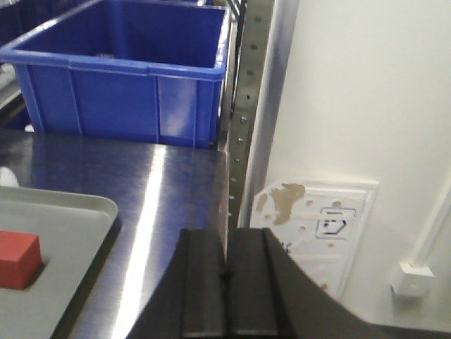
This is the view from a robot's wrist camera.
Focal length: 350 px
(1) which object is closer to the fingertips, the plain matte bright blue block at (x=129, y=70) or the red block at (x=21, y=260)? just the name please.
Solution: The red block
(2) To be placed on the grey tray at (x=72, y=224), does the plain matte bright blue block at (x=129, y=70) have to go down or up in the frame?
Solution: Down
(3) Would the fingertips end up short of the grey tray at (x=72, y=224) if the gripper moved forward exactly 20 centimetres?
Solution: Yes
(4) From the wrist camera's view, toward which side should the grey tray at (x=72, y=224) be moved to get in line with the gripper?
Solution: Right
